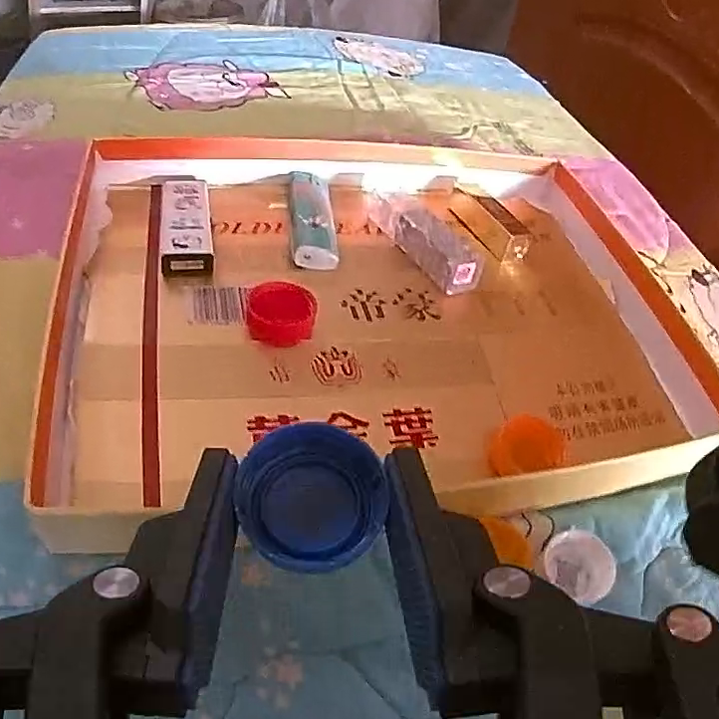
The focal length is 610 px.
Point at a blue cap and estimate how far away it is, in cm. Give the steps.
Location: (310, 497)
Edges: (310, 422), (310, 572)
Span in the image = 572 − 422 = 150 px
True span ≈ 3.1 cm
Depth = focal length × true span / span in the image = 610 × 3.1 / 150 = 12.6 cm
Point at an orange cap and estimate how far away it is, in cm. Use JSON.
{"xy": [526, 443], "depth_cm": 23.3}
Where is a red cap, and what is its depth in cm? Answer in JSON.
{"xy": [280, 312], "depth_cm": 26.9}
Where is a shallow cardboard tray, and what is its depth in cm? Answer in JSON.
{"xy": [648, 473], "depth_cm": 22.3}
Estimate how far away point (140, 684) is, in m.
0.065
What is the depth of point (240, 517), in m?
0.117
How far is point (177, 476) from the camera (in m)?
0.213
